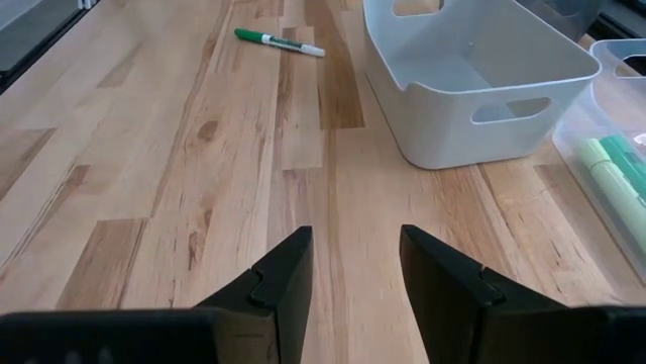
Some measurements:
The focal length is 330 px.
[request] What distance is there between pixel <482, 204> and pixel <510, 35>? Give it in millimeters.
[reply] 178 mm
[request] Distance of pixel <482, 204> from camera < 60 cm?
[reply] yes
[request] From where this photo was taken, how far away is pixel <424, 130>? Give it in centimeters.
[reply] 24.5 cm
